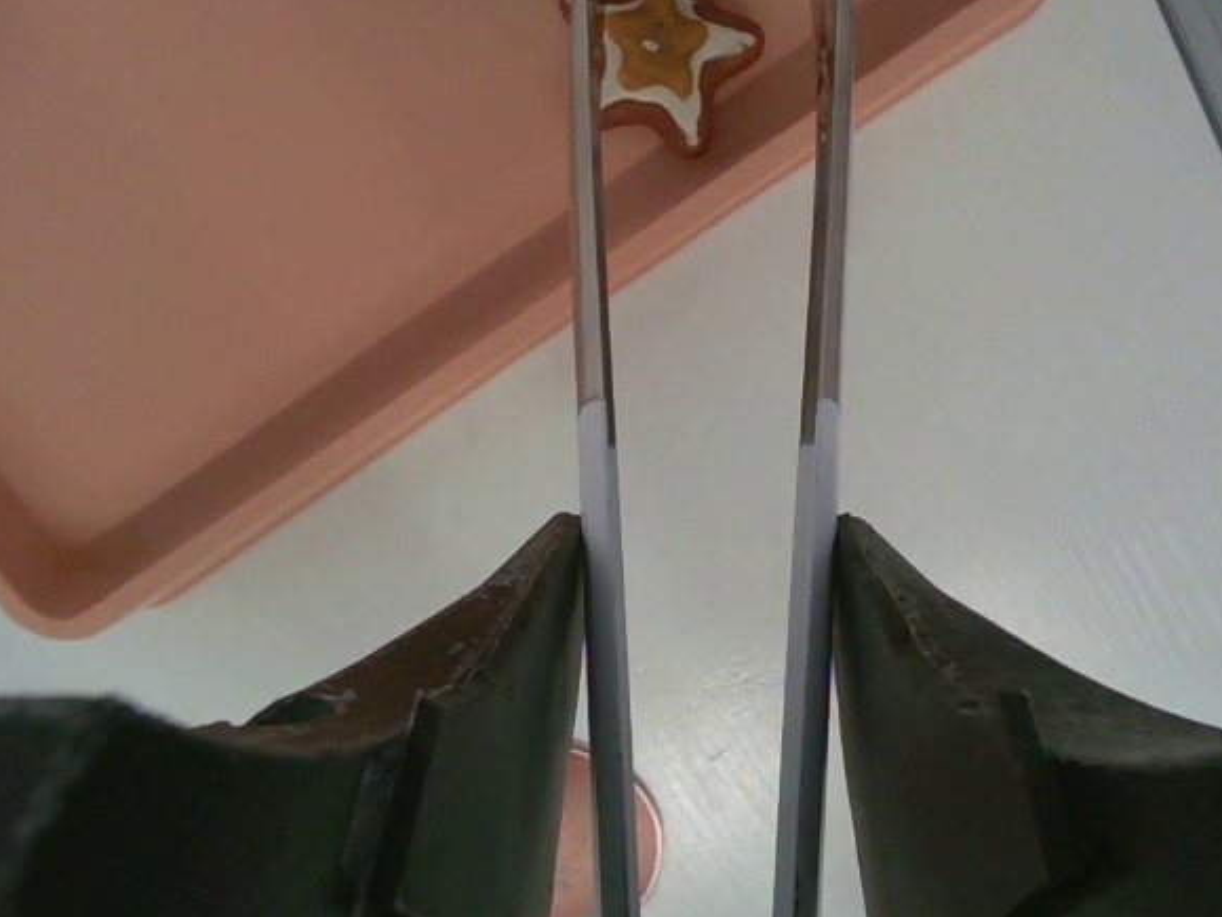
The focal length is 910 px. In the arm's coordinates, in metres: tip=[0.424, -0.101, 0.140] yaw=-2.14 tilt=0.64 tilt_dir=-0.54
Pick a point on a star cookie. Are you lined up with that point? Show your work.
Star cookie: at (679, 43)
Going straight down, the gripper lands at: (723, 378)
Error right in the picture ~ -0.011 m
Error up in the picture ~ 0.089 m
Picture right, in the arm's axes = (cos(yaw), sin(yaw)) = (cos(-2.14), sin(-2.14)) = (-0.539, -0.842)
Picture up, in the arm's axes = (-sin(yaw), cos(yaw)) = (0.842, -0.539)
Move = error right * picture right + error up * picture up = -0.011 * (-0.539, -0.842) + 0.089 * (0.842, -0.539) = (0.081, -0.039) m
Target = tip + move = (0.424, -0.101) + (0.081, -0.039) = (0.505, -0.140) m
Length of the move = sqrt(0.081**2 + (-0.039)**2) = 0.090 m
Lined up (within 0.02 m)? 0.090 >= 0.02, so no
